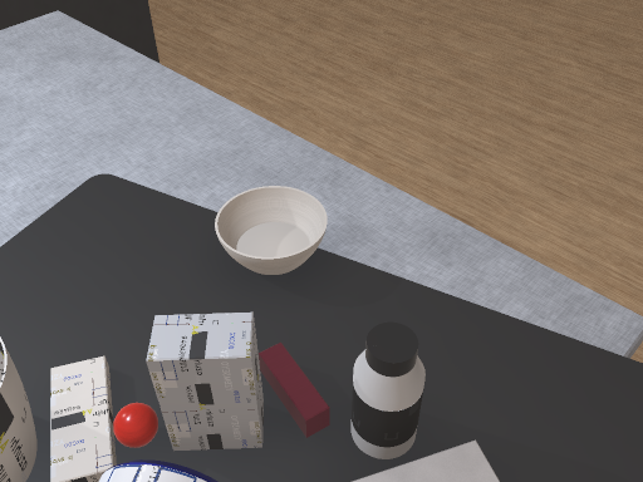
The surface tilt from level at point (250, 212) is 62 degrees.
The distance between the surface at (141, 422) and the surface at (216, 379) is 75 millimetres.
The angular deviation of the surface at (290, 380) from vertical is 90 degrees.
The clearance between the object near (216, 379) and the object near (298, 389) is 11 millimetres.
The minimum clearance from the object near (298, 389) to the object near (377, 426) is 14 millimetres.
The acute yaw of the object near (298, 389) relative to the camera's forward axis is 32 degrees.
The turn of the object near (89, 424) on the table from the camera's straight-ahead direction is 16 degrees.
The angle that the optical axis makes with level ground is 42 degrees.
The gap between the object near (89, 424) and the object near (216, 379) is 36 millimetres.
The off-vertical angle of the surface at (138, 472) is 76 degrees.
